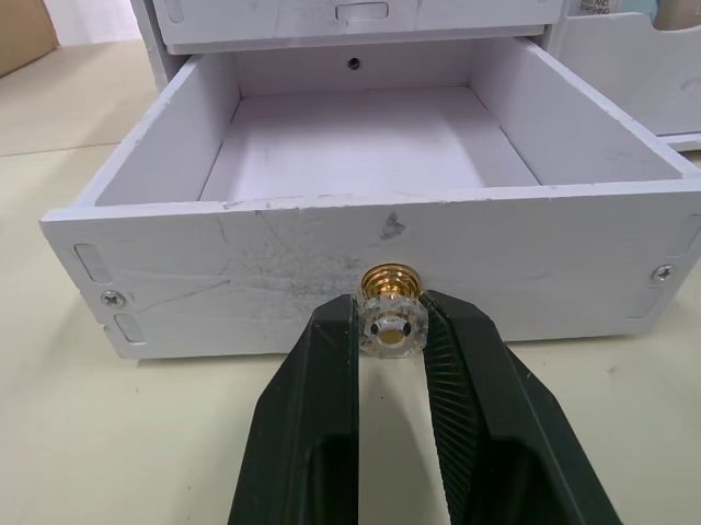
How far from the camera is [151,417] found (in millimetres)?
111

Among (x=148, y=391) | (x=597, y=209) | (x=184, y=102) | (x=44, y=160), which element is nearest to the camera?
(x=597, y=209)

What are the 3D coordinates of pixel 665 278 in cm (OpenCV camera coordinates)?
(7.8, 0.4, 10.3)

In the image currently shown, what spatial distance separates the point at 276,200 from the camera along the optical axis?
90 millimetres

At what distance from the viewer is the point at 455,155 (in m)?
0.183

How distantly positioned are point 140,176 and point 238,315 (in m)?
0.049

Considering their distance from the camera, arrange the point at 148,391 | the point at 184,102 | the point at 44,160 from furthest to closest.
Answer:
the point at 44,160 → the point at 184,102 → the point at 148,391

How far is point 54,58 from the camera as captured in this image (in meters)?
0.479

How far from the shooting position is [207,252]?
0.311 feet

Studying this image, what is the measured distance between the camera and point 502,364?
0.068 meters

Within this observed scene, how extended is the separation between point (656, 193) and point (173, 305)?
0.111m

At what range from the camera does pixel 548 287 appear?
0.103m

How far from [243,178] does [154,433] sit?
10.7 centimetres

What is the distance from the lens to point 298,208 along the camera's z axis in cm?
8.8

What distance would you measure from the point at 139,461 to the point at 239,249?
0.058 metres

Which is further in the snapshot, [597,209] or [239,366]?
[239,366]

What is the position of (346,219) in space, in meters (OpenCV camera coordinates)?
(0.000, -0.009, 0.089)

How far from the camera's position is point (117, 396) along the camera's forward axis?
0.117m

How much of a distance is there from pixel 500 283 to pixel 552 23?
4.54 inches

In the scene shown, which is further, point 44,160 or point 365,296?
point 44,160

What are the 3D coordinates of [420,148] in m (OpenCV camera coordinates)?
(0.032, -0.050, 0.190)

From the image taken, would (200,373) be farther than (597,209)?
Yes

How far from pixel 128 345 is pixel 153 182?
0.155 feet
